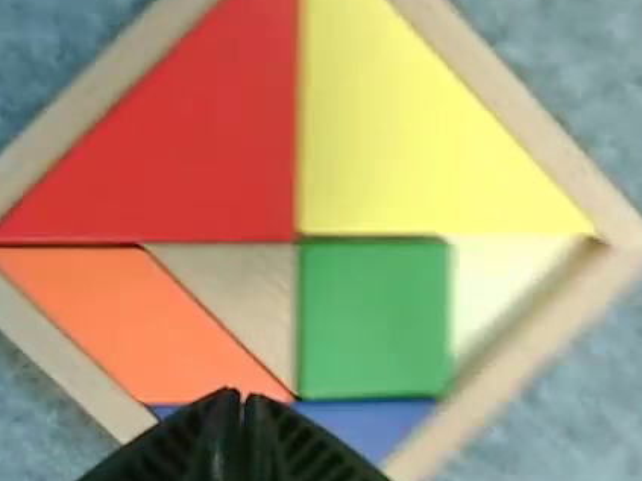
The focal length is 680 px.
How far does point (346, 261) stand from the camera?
15.4 cm

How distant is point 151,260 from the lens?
14.9 centimetres

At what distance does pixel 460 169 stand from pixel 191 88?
0.06 meters

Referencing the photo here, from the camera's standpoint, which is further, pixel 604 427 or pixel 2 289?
pixel 604 427

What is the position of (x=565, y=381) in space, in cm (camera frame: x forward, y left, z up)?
(17.1, -6.0, -3.5)

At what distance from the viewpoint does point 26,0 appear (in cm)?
15.3

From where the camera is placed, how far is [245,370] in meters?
0.15

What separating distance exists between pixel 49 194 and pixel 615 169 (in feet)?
0.43

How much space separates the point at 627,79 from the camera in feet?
0.56

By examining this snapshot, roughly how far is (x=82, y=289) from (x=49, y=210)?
0.73 inches

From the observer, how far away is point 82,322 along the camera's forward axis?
0.487ft

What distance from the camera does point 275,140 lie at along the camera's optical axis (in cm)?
15.1

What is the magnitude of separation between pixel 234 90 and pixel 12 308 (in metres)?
0.07

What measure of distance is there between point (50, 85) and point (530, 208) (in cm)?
11.2

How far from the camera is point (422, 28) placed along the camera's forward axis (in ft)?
0.51

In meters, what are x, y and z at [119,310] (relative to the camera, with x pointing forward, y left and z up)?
(0.149, 0.045, -0.015)

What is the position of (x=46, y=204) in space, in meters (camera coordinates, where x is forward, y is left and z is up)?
(0.146, 0.060, 0.008)

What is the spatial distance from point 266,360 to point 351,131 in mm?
55

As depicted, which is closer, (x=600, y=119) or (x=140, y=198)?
(x=140, y=198)

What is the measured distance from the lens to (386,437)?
0.16m
